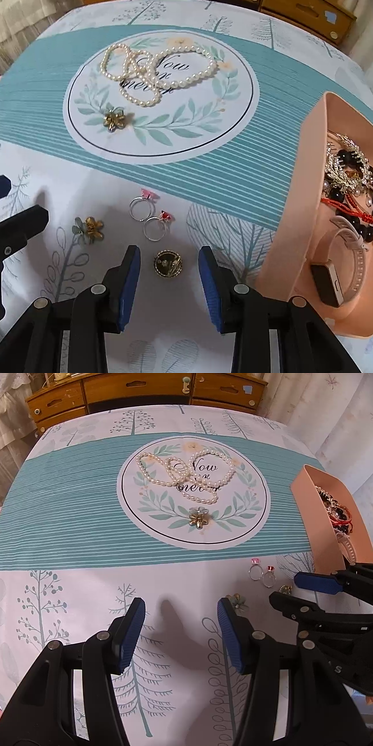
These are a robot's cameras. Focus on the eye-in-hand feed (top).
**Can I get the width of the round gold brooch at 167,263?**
0.020 m

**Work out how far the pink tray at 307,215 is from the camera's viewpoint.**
0.093 m

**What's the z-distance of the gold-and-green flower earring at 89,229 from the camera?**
0.141 m

